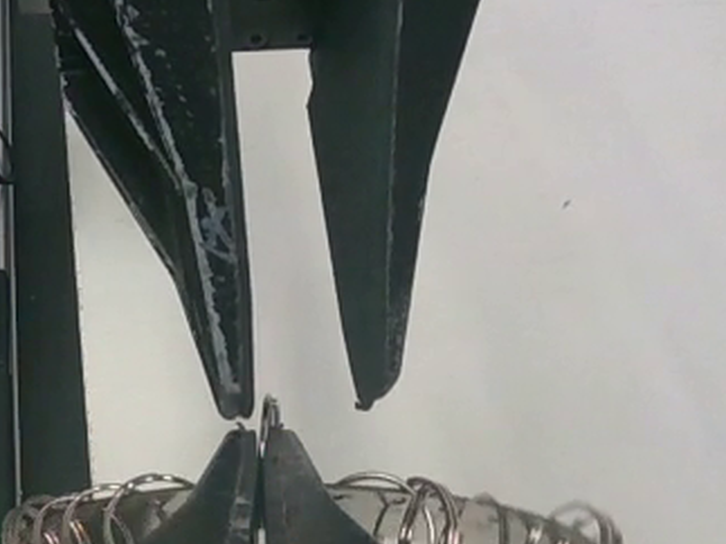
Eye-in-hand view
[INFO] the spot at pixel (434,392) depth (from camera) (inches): 17
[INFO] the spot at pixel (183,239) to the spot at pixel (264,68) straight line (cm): 44
